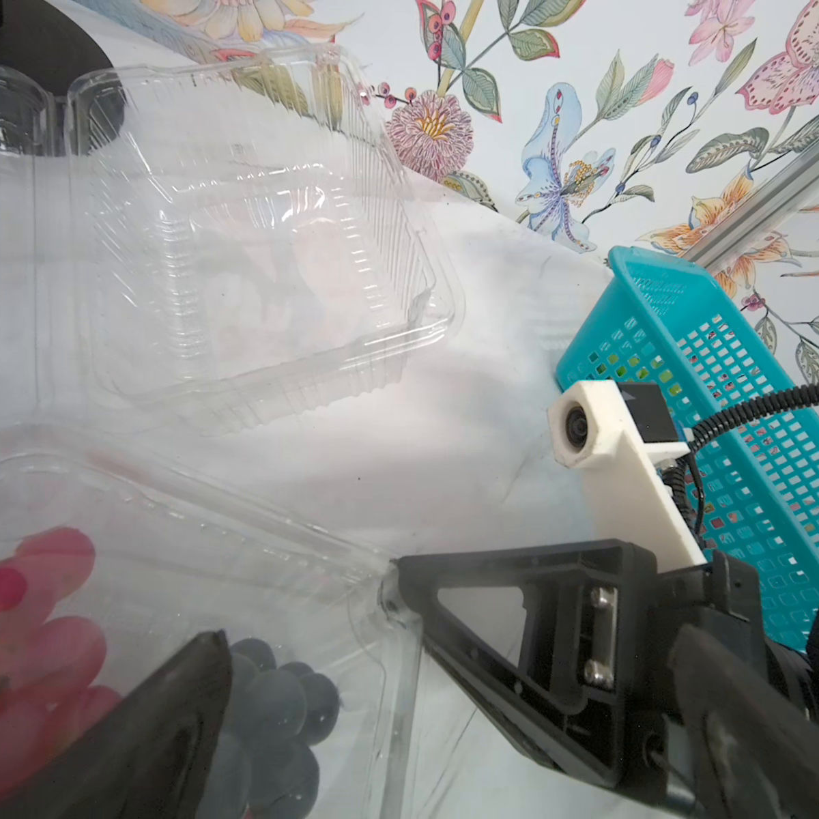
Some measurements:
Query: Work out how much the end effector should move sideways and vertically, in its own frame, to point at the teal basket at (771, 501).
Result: 186 millimetres right, 84 millimetres down
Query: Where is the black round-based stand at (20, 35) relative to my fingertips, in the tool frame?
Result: 209 millimetres left, 135 millimetres up, 208 millimetres forward
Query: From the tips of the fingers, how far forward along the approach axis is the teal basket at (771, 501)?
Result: ~152 millimetres
